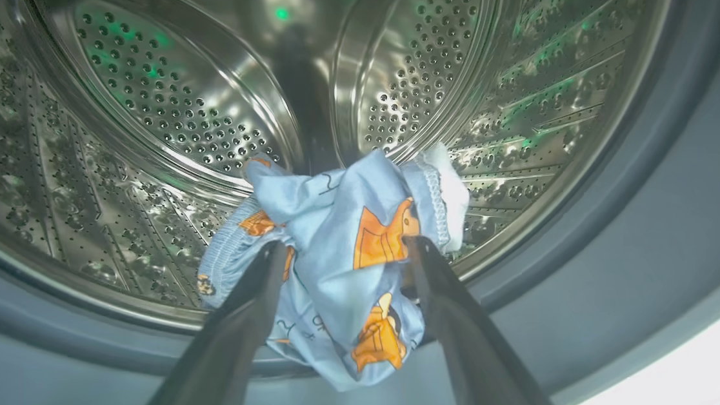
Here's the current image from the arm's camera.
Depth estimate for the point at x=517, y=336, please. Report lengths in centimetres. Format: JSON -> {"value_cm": 15.6}
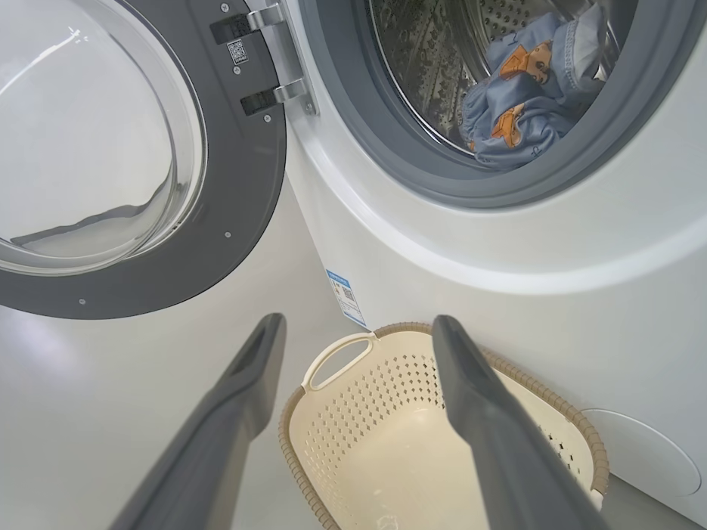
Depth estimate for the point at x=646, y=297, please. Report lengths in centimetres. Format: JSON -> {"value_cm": 25.3}
